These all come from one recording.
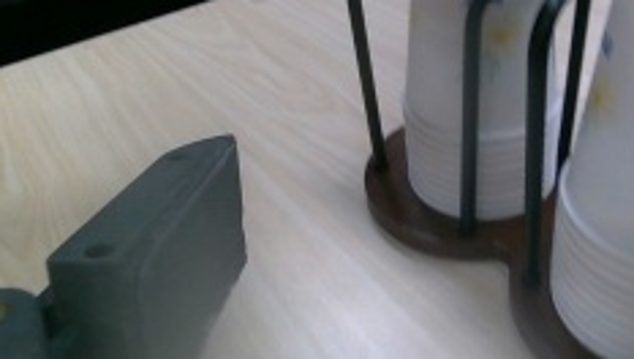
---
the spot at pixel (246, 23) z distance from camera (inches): 19.9
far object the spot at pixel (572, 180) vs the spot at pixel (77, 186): spot at pixel (77, 186)
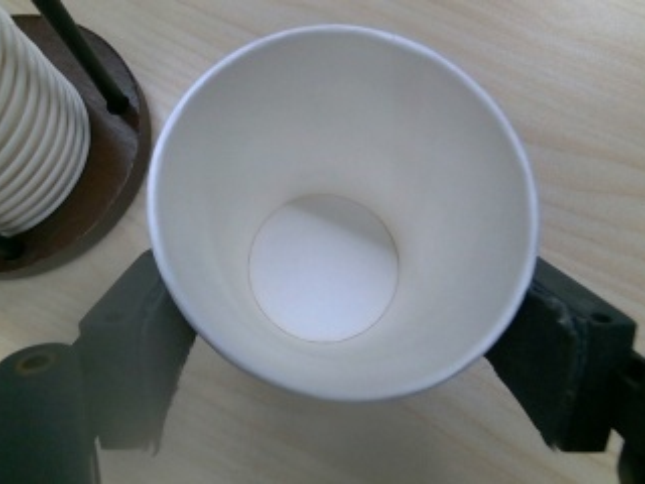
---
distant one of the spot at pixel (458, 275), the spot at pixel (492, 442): spot at pixel (492, 442)
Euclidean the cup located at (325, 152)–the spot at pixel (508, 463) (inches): 4.7
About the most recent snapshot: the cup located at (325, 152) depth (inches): 4.1
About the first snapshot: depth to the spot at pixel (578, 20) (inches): 9.0
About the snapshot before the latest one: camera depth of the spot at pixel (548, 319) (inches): 8.5
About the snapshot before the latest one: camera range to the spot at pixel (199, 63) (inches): 18.0
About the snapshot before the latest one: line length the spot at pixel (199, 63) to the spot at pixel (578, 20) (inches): 11.8
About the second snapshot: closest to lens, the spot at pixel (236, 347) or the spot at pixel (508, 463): spot at pixel (236, 347)
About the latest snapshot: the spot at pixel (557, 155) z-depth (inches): 6.7
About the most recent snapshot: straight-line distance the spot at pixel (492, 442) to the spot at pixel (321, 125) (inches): 4.7
